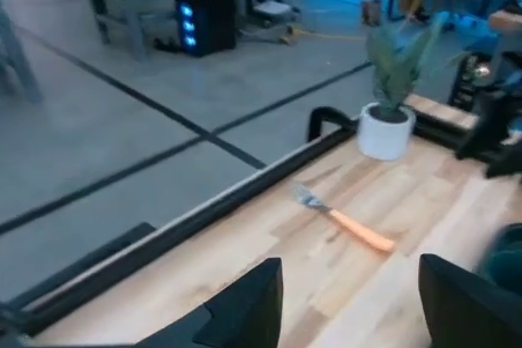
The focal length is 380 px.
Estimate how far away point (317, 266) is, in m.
0.504
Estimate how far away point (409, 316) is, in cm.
45.2
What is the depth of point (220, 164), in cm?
214.3
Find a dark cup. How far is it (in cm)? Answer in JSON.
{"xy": [521, 272], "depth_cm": 39.1}
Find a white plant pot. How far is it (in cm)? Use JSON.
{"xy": [385, 135], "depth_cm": 68.3}
